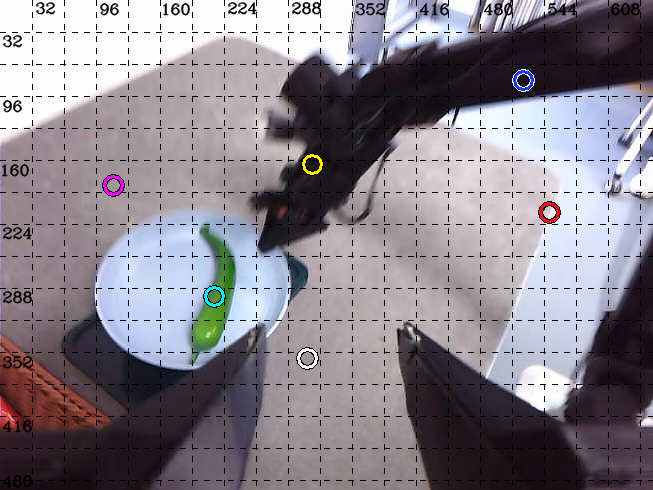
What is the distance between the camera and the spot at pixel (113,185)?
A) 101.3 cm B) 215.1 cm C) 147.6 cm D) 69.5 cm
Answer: D
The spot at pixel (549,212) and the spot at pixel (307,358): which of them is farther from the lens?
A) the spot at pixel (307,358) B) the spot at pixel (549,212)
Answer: B
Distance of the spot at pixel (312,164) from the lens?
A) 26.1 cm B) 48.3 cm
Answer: B
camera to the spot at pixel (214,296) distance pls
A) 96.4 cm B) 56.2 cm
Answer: B
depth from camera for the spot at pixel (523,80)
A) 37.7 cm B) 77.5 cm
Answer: A
